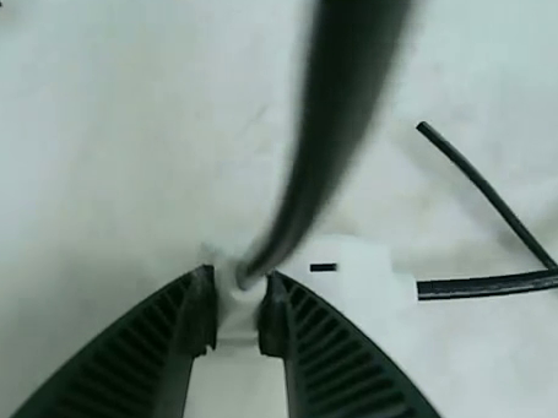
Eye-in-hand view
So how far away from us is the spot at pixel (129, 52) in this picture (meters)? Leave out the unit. 0.177
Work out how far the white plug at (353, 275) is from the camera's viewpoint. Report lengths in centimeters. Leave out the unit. 15.1
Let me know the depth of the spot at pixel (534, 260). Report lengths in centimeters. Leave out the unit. 17.2
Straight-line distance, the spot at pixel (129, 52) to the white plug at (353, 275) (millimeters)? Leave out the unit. 100
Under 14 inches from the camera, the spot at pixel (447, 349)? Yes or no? Yes
